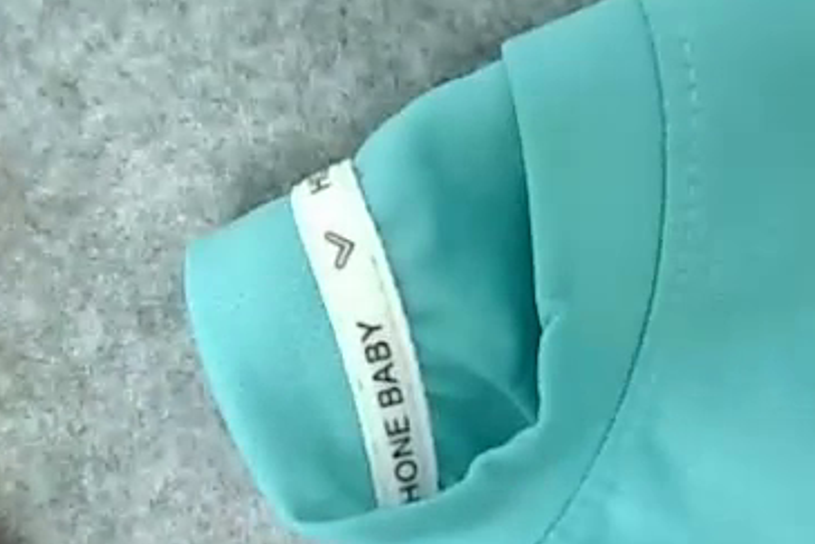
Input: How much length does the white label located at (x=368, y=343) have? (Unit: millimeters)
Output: Roughly 51 mm.
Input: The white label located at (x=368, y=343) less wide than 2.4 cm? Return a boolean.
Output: True
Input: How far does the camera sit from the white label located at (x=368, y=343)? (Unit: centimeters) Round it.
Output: Roughly 15 cm.
